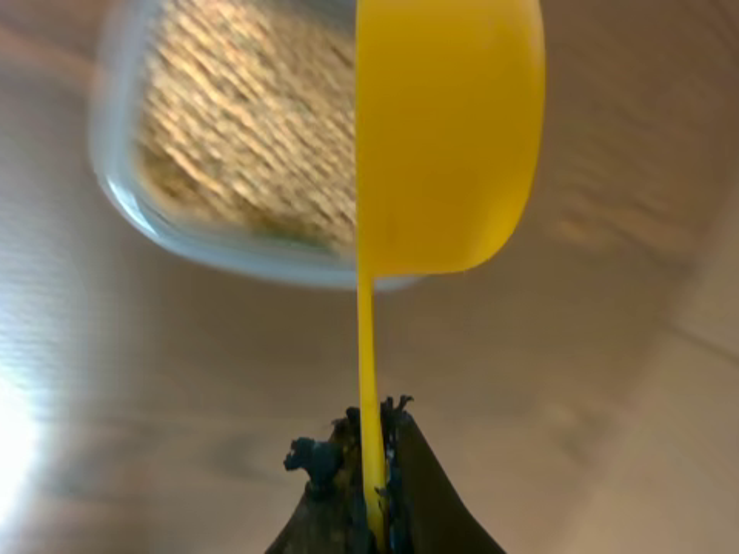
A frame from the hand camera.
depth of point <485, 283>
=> 396 millimeters or so.
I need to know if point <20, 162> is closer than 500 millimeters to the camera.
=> Yes
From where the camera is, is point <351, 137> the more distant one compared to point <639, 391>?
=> No
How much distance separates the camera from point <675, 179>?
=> Point <675, 179> sits about 474 millimeters away.
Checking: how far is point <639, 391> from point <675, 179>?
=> Somewhere around 259 millimeters.
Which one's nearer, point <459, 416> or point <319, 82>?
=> Point <319, 82>, by the look of it.
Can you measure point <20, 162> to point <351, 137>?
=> The distance is about 148 millimeters.
